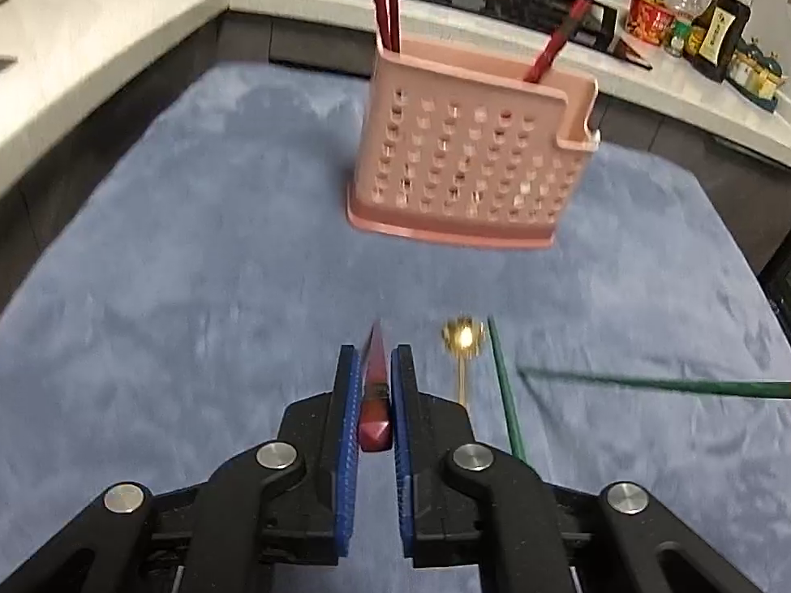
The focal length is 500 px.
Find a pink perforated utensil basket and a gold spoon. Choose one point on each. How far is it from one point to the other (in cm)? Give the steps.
Pink perforated utensil basket: pixel (470, 154), depth ≈ 35.9 cm
Gold spoon: pixel (462, 333), depth ≈ 32.4 cm
Offset across the image ≈ 12.5 cm
Depth offset = 35.9 − 32.4 = 3.5 cm
Straight-line distance = √(offset across the image² + depth offset²) = √(12.5² + 3.5²) = 13.0 cm
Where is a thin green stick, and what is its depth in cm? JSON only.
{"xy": [502, 374], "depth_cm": 31.7}
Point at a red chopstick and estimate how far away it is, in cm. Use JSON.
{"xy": [583, 4], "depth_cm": 35.1}
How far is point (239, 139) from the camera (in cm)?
47.1
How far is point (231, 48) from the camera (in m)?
0.80
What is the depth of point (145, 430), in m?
0.24
